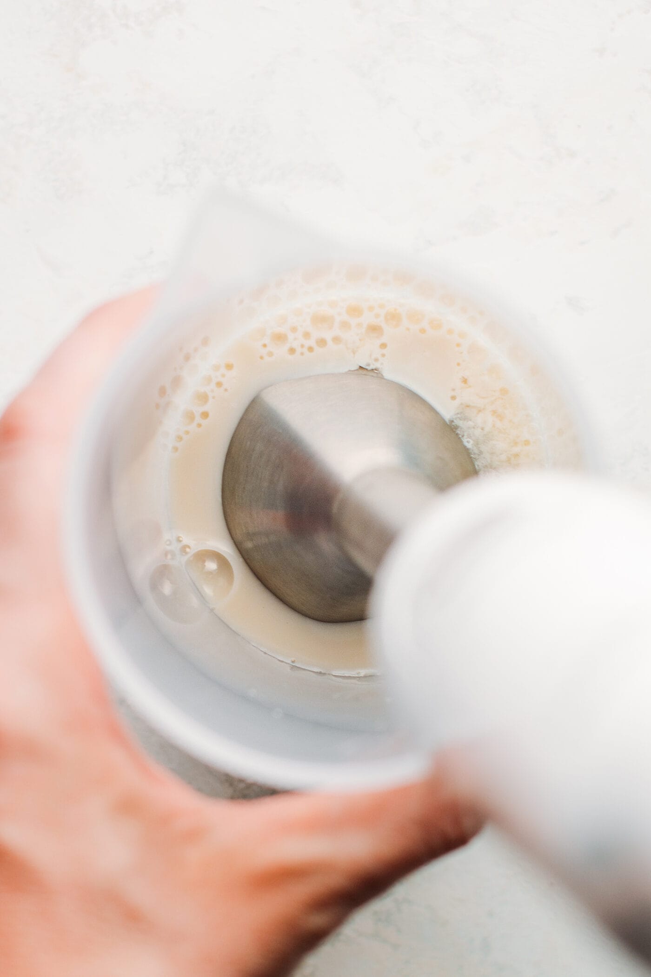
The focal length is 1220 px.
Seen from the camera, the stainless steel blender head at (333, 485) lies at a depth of 23.0 centimetres.
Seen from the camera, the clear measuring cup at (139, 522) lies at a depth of 23.4 centimetres.
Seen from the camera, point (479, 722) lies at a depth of 15.6 centimetres.
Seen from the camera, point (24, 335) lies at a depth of 32.8 centimetres.
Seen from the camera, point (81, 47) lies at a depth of 33.5 centimetres.
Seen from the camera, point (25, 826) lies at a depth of 24.7 centimetres.
